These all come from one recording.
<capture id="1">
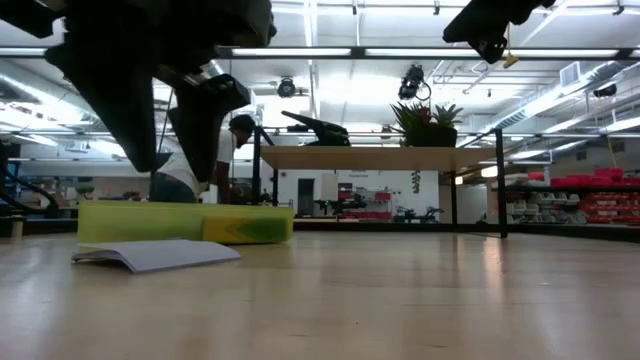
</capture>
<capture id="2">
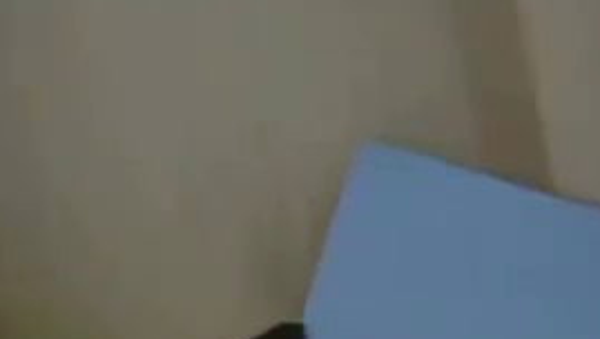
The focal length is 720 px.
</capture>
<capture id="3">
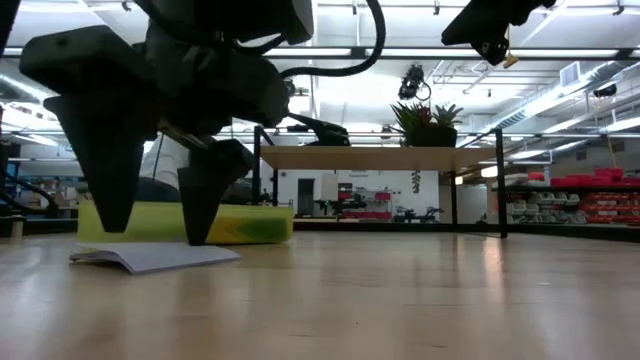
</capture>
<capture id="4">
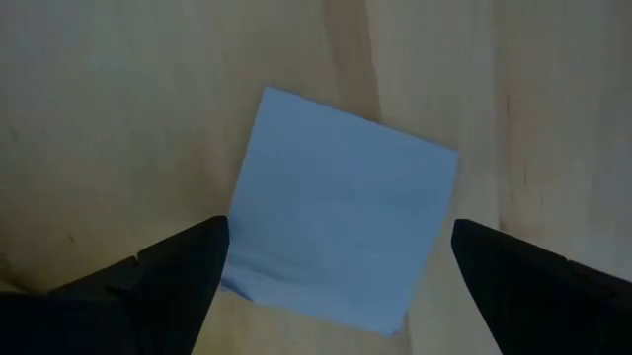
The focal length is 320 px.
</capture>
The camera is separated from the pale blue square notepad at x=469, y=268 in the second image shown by 150 mm.
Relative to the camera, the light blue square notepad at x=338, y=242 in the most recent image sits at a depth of 124 mm.
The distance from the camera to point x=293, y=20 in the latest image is 103 mm.
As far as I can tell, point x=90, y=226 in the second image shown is 176 mm from the camera.
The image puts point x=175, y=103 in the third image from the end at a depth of 172 mm.
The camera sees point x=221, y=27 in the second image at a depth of 170 mm.
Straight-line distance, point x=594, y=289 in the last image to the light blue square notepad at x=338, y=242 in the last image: 78 mm.
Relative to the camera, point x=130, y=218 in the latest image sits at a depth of 110 mm.
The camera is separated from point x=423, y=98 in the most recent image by 119 mm.
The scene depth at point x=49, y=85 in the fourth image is 94 mm.
